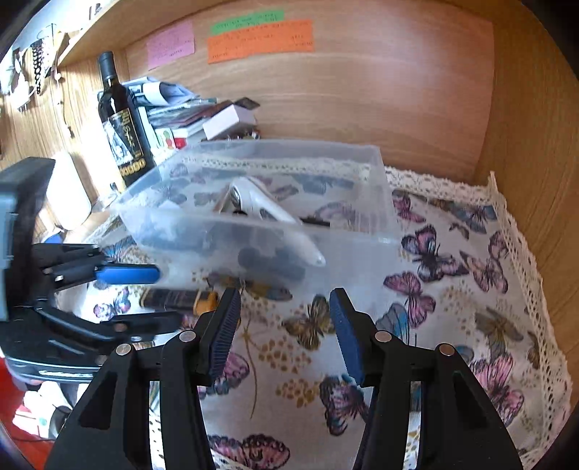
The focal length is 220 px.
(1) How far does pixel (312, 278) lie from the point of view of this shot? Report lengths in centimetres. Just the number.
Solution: 16.6
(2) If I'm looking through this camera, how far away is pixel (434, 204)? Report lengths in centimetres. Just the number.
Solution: 25.8
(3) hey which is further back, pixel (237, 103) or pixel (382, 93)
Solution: pixel (237, 103)
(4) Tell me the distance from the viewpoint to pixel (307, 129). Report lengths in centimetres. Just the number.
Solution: 36.7
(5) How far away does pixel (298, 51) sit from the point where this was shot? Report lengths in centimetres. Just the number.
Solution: 27.1
